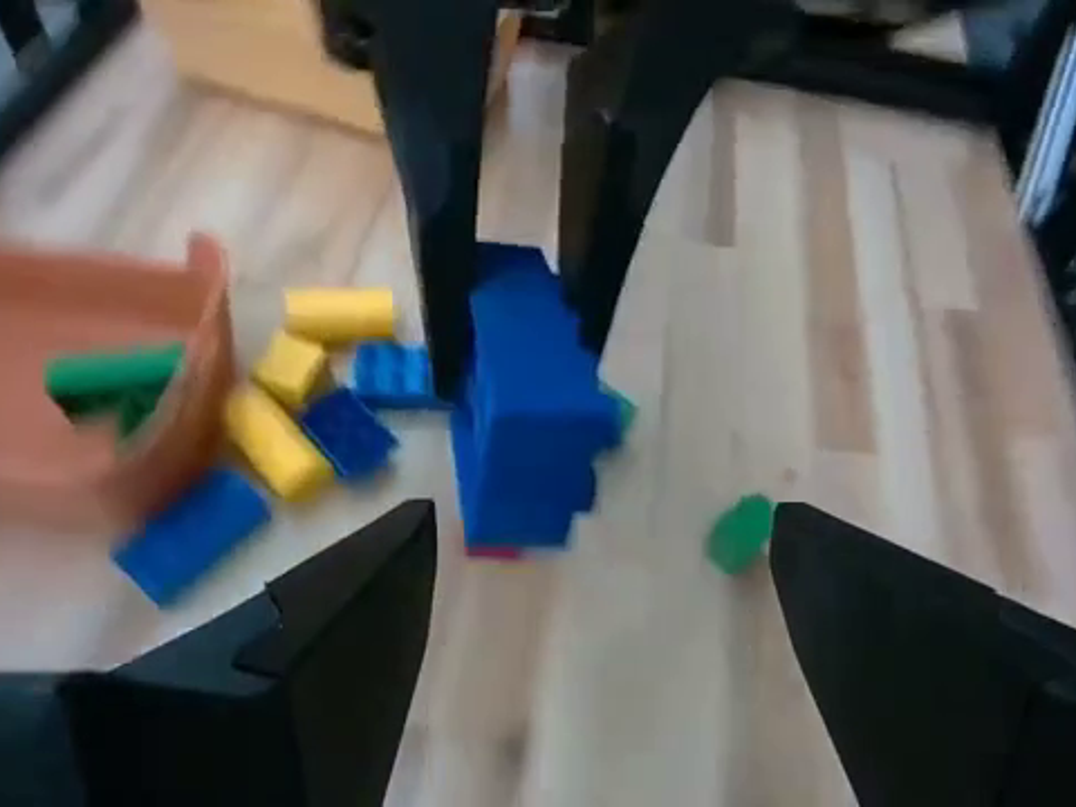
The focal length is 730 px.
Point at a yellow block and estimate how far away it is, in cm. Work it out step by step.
Position in the image: (294, 469)
Opposite edges: (231, 395), (313, 490)
Span in the image = √((313 - 231)² + (490 - 395)²) = 125 px
True span ≈ 6.5 cm
Depth = focal length × true span / span in the image = 730 × 6.5 / 125 = 38.0 cm
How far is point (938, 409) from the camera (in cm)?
45.4
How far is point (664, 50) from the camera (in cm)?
13.4
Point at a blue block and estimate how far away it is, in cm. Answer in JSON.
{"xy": [184, 539], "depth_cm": 33.3}
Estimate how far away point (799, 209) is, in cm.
54.5
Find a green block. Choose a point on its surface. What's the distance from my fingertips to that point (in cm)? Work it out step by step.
Where the fingertips would meet: at (609, 537), depth ≈ 11.0 cm
Green block: at (743, 527), depth ≈ 35.7 cm
Ahead = object depth - fingertip depth = 35.7 - 11.0 = 24.7 cm
Right of the fingertips ≈ 8.9 cm
Down from the fingertips ≈ 3.9 cm
Straight-line distance = √(ahead² + right² + down²) = √(24.7² + 8.9² + 3.9²) = 26.5 cm
